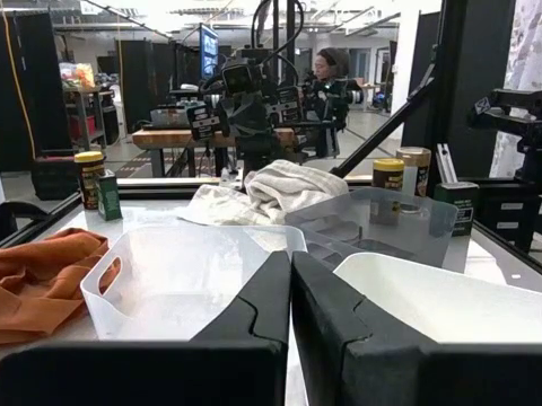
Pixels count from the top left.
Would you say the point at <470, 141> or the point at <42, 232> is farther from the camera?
the point at <470, 141>
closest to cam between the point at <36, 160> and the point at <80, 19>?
the point at <36, 160>
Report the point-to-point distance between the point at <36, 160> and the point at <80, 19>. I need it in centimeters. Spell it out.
one hundred eighty-one centimetres
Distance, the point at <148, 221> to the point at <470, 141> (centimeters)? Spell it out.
three hundred seventeen centimetres
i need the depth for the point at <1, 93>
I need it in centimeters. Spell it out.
three hundred thirty-six centimetres
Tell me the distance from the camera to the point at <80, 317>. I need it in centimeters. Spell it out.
thirty-eight centimetres
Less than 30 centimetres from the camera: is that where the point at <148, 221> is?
no
